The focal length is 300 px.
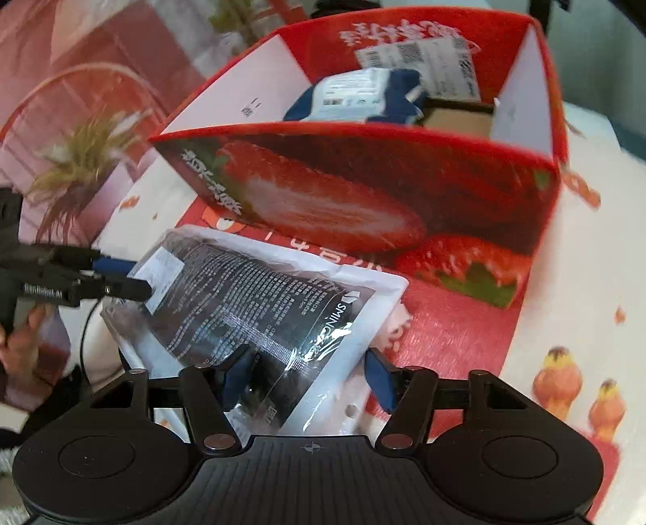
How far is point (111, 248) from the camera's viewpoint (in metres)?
0.428

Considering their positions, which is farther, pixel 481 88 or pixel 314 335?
pixel 481 88

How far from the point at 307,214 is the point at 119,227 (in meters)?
0.415

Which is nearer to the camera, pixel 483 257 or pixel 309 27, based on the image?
pixel 483 257

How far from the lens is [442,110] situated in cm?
26.8

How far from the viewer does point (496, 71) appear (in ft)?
0.636

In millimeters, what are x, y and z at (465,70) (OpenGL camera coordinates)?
(154, 210, -214)

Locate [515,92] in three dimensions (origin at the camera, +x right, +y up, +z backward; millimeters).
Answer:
(156, 144, -154)

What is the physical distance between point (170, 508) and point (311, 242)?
227mm

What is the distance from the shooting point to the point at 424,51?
0.726 feet

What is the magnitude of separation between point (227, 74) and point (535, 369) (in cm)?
38.1

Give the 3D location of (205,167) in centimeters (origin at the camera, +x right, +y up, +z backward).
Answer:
(-8.4, 9.2, -22.0)

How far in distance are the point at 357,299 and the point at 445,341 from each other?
7.4cm

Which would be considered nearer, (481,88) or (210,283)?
(210,283)

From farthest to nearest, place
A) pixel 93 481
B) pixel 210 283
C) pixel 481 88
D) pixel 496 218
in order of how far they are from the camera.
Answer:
1. pixel 481 88
2. pixel 210 283
3. pixel 496 218
4. pixel 93 481

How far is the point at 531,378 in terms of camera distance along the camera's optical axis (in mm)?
143

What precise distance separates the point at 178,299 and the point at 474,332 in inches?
8.14

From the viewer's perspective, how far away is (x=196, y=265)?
0.697 feet

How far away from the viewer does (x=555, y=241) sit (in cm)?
17.0

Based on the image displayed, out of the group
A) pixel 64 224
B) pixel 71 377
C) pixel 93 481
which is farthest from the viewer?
pixel 64 224

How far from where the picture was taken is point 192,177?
0.826 feet

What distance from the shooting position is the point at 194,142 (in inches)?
7.38

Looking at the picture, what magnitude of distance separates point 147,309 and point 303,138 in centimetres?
18.4
